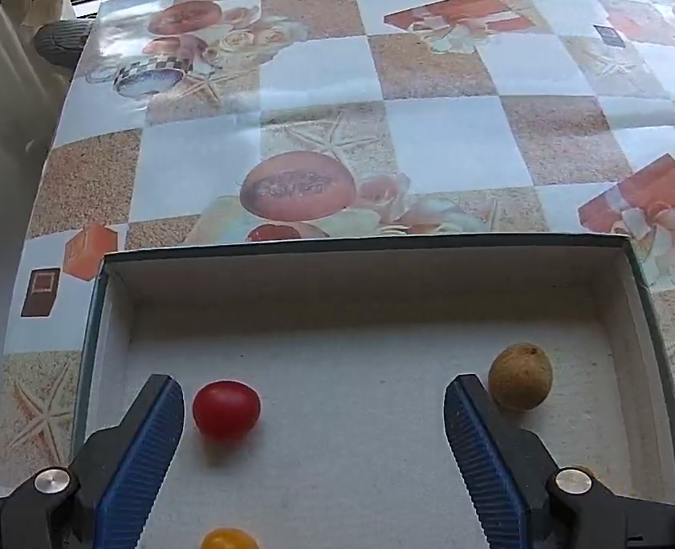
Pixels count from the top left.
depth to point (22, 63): 77.8 centimeters
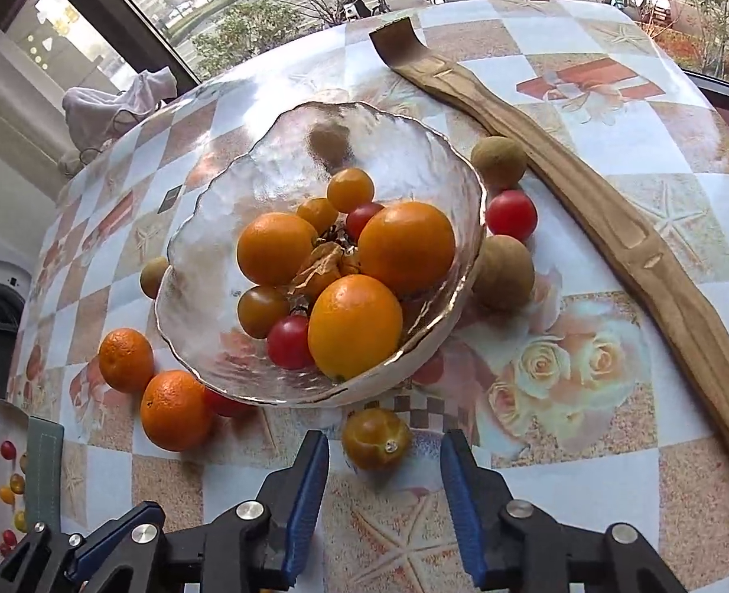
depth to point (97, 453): 18.3 centimeters
